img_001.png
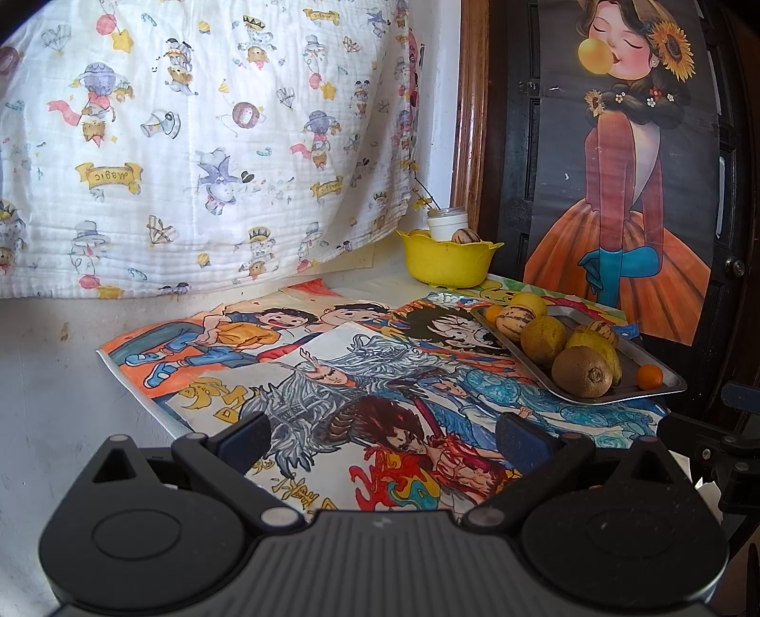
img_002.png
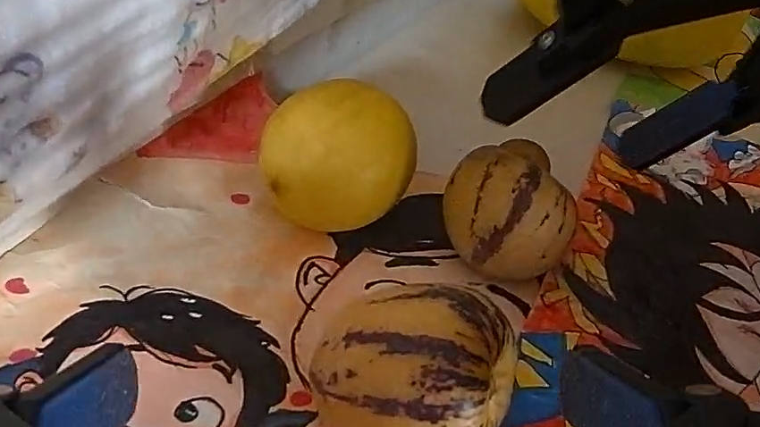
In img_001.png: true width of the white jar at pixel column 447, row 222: 8.0 cm
